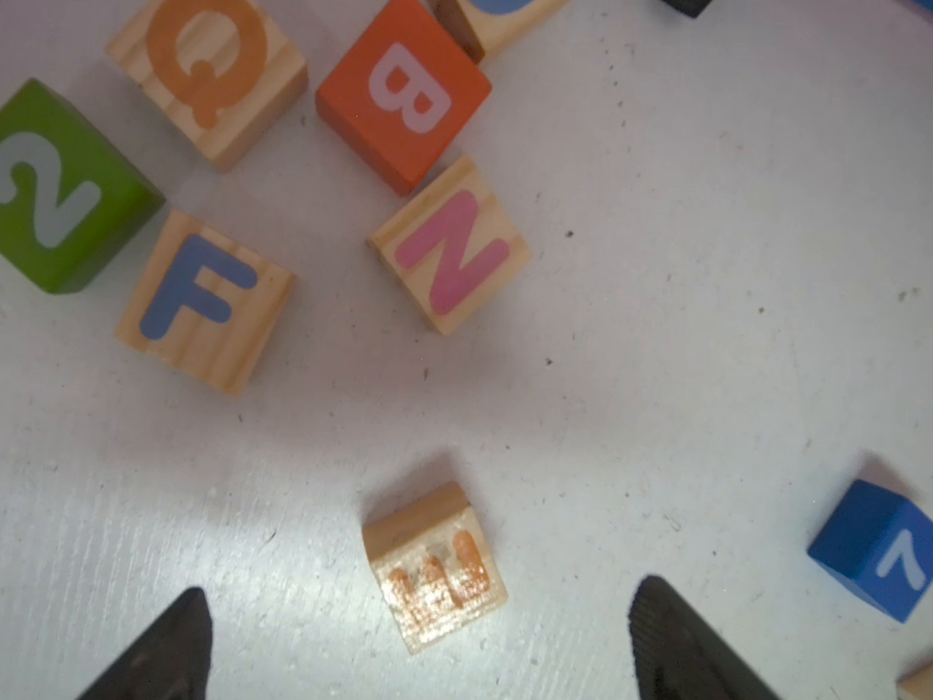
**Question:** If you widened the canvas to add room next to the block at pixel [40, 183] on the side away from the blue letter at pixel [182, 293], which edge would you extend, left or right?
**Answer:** Left

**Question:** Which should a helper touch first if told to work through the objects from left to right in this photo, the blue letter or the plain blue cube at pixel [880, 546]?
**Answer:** The blue letter

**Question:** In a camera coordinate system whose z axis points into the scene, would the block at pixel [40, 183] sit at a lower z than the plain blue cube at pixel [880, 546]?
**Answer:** Yes

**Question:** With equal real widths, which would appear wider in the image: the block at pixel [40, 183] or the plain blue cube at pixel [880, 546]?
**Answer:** The block

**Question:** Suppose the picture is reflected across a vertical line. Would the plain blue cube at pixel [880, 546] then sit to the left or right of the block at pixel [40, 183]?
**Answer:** Left

